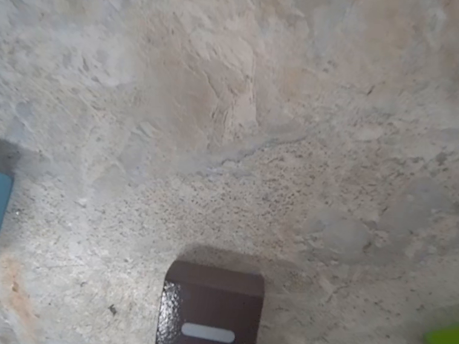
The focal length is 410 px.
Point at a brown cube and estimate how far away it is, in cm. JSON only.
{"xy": [213, 300], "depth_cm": 11.9}
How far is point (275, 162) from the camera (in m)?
0.129
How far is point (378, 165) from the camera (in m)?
0.129
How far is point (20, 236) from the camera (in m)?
0.135
